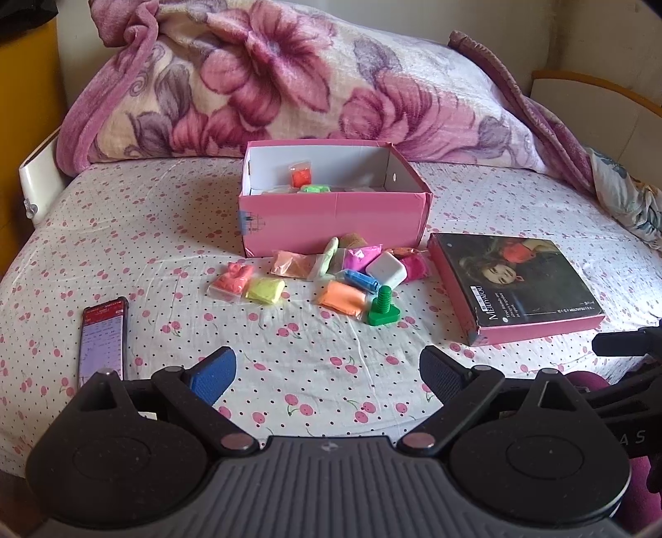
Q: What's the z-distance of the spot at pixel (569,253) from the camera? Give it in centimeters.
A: Approximately 53.2cm
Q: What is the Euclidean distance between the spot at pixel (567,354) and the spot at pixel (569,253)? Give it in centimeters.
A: Approximately 30.3cm
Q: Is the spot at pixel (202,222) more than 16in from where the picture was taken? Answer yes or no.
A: Yes
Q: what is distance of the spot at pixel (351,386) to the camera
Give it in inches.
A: Approximately 12.6in
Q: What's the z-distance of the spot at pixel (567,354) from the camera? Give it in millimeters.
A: Approximately 352mm
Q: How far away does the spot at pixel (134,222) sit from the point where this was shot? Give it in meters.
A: Approximately 0.516m
